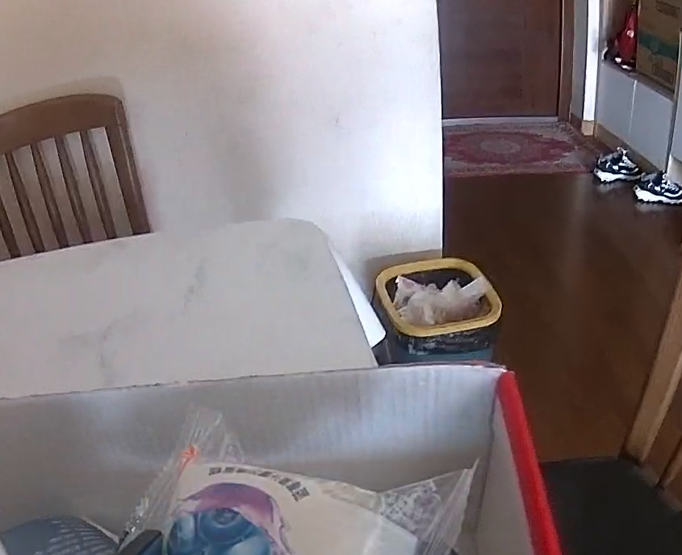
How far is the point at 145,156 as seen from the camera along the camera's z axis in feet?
3.852

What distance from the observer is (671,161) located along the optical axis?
2.165 meters

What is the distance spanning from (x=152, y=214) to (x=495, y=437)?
3.741ft

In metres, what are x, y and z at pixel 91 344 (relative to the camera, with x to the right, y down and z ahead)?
(-0.187, 0.046, 0.423)

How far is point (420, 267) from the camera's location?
1.307 m

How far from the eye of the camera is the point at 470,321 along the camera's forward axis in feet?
3.880

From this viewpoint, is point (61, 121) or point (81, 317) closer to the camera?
point (81, 317)

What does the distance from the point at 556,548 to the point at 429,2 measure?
43.93 inches

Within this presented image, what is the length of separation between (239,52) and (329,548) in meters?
1.111

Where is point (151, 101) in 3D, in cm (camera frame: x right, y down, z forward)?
(-36.2, -36.0, 111.4)

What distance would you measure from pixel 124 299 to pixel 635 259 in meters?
1.873

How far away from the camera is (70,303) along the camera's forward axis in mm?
472

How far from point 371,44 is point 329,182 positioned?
31.0 centimetres

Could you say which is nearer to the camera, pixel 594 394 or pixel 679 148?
pixel 594 394

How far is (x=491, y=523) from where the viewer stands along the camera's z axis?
8.79 inches

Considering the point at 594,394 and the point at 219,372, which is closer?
the point at 219,372

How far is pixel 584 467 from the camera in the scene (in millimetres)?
668

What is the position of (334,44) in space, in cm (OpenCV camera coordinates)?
(-0.6, -45.7, 110.7)

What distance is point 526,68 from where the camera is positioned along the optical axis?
9.262 ft

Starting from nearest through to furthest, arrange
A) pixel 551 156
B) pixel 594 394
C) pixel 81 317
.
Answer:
pixel 81 317, pixel 594 394, pixel 551 156

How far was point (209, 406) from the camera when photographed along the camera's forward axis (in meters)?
0.218

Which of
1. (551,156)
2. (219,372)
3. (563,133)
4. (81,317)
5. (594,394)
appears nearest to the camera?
(219,372)

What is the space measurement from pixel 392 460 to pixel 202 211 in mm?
1090
